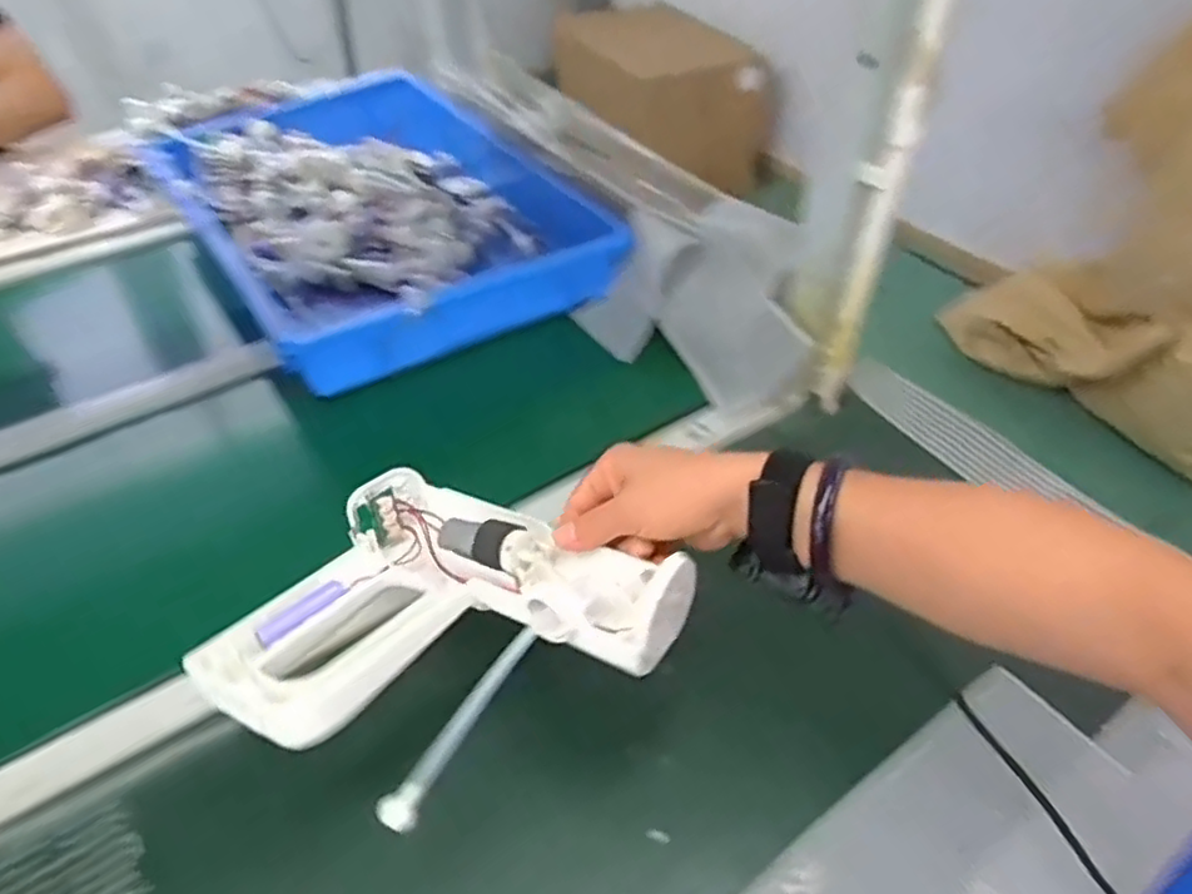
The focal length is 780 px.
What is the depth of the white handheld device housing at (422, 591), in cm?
41.4
